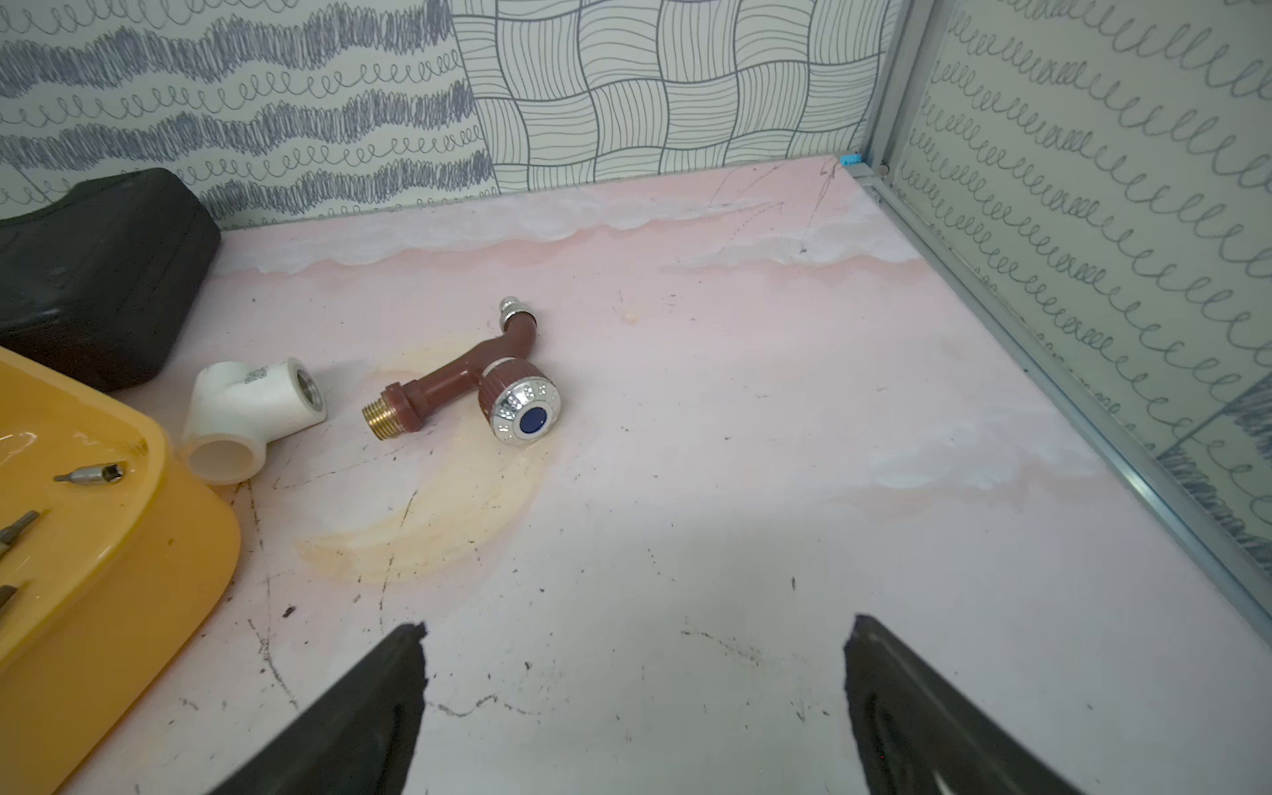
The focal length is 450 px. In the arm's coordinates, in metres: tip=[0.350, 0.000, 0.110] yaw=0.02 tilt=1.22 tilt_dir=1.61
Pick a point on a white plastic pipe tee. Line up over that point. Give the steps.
White plastic pipe tee: pixel (249, 404)
Going straight down, the gripper lands at: (647, 725)
Offset right in the picture ~ -0.205 m
Offset up in the picture ~ 0.124 m
Picture right, in the arm's axes = (cos(yaw), sin(yaw)) = (cos(0.02), sin(0.02)) = (1.000, 0.020)
Picture up, in the arm's axes = (-sin(yaw), cos(yaw)) = (-0.020, 1.000)
Move = offset right * picture right + offset up * picture up = -0.205 * (1.000, 0.020) + 0.124 * (-0.020, 1.000) = (-0.207, 0.120) m
Target = tip + move = (0.350, 0.000) + (-0.207, 0.120) = (0.143, 0.120) m
Length of the move = sqrt((-0.207)**2 + 0.120**2) = 0.239 m
Lined up already (within 0.02 m)? 0.239 >= 0.02, so no
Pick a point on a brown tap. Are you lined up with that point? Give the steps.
Brown tap: pixel (519, 399)
Going straight down, the gripper lands at: (647, 725)
Offset right in the picture ~ -0.061 m
Offset up in the picture ~ 0.119 m
Picture right, in the arm's axes = (cos(yaw), sin(yaw)) = (cos(0.02), sin(0.02)) = (1.000, 0.020)
Picture up, in the arm's axes = (-sin(yaw), cos(yaw)) = (-0.020, 1.000)
Move = offset right * picture right + offset up * picture up = -0.061 * (1.000, 0.020) + 0.119 * (-0.020, 1.000) = (-0.063, 0.118) m
Target = tip + move = (0.350, 0.000) + (-0.063, 0.118) = (0.287, 0.118) m
Length of the move = sqrt((-0.063)**2 + 0.118**2) = 0.134 m
Lined up (within 0.02 m)? 0.134 >= 0.02, so no
